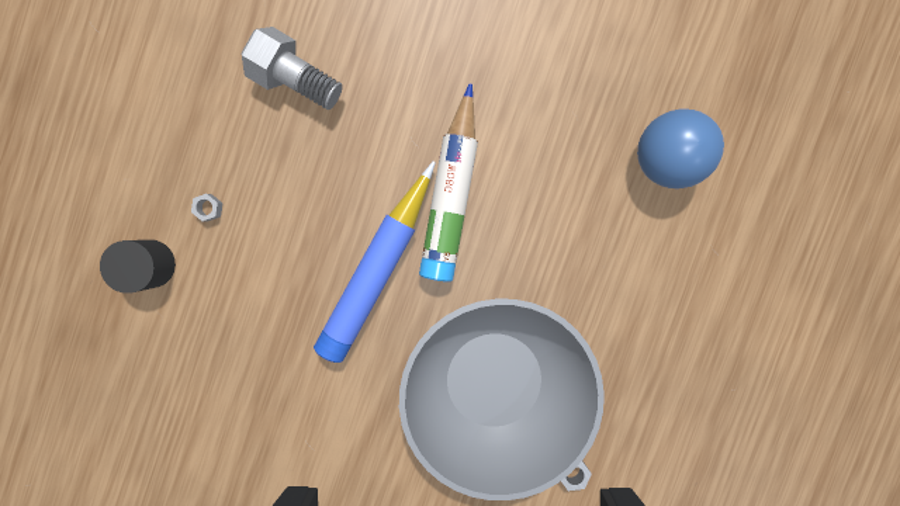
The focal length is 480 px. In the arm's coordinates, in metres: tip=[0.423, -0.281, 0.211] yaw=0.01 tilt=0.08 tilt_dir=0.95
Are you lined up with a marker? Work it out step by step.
Marker: pixel (371, 273)
Going straight down, the gripper lands at: (446, 358)
Offset right in the picture ≈ -0.039 m
Offset up in the picture ≈ 0.048 m
Picture right, in the arm's axes = (cos(yaw), sin(yaw)) = (cos(0.01), sin(0.01)) = (1.000, 0.010)
Picture up, in the arm's axes = (-sin(yaw), cos(yaw)) = (-0.010, 1.000)
Move = offset right * picture right + offset up * picture up = -0.039 * (1.000, 0.010) + 0.048 * (-0.010, 1.000) = (-0.039, 0.048) m
Target = tip + move = (0.423, -0.281) + (-0.039, 0.048) = (0.384, -0.233) m
Distance to move = sqrt((-0.039)^2 + 0.048^2) = 0.062 m
Lined up (within 0.02 m)? 0.062 >= 0.02, so no
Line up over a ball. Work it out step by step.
Ball: pixel (681, 148)
Going straight down, the gripper lands at: (446, 358)
Offset right in the picture ≈ 0.111 m
Offset up in the picture ≈ 0.109 m
Picture right, in the arm's axes = (cos(yaw), sin(yaw)) = (cos(0.01), sin(0.01)) = (1.000, 0.010)
Picture up, in the arm's axes = (-sin(yaw), cos(yaw)) = (-0.010, 1.000)
Move = offset right * picture right + offset up * picture up = 0.111 * (1.000, 0.010) + 0.109 * (-0.010, 1.000) = (0.110, 0.110) m
Target = tip + move = (0.423, -0.281) + (0.110, 0.110) = (0.533, -0.171) m
Distance to move = sqrt(0.110^2 + 0.110^2) = 0.156 m
Lined up before the move (within 0.02 m)? 0.156 >= 0.02, so no
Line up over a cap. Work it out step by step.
Cap: pixel (137, 264)
Going straight down, the gripper lands at: (446, 358)
Offset right in the picture ≈ -0.154 m
Offset up in the picture ≈ 0.054 m
Picture right, in the arm's axes = (cos(yaw), sin(yaw)) = (cos(0.01), sin(0.01)) = (1.000, 0.010)
Picture up, in the arm's axes = (-sin(yaw), cos(yaw)) = (-0.010, 1.000)
Move = offset right * picture right + offset up * picture up = -0.154 * (1.000, 0.010) + 0.054 * (-0.010, 1.000) = (-0.155, 0.052) m
Target = tip + move = (0.423, -0.281) + (-0.155, 0.052) = (0.268, -0.229) m
Distance to move = sqrt((-0.155)^2 + 0.052^2) = 0.163 m
Lined up before the move (within 0.02 m)? 0.163 >= 0.02, so no
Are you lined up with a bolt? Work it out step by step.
Bolt: pixel (281, 65)
Going straight down, the gripper lands at: (446, 358)
Offset right in the picture ≈ -0.081 m
Offset up in the picture ≈ 0.153 m
Picture right, in the arm's axes = (cos(yaw), sin(yaw)) = (cos(0.01), sin(0.01)) = (1.000, 0.010)
Picture up, in the arm's axes = (-sin(yaw), cos(yaw)) = (-0.010, 1.000)
Move = offset right * picture right + offset up * picture up = -0.081 * (1.000, 0.010) + 0.153 * (-0.010, 1.000) = (-0.083, 0.152) m
Target = tip + move = (0.423, -0.281) + (-0.083, 0.152) = (0.340, -0.129) m
Distance to move = sqrt((-0.083)^2 + 0.152^2) = 0.173 m
Lined up (within 0.02 m)? 0.173 >= 0.02, so no
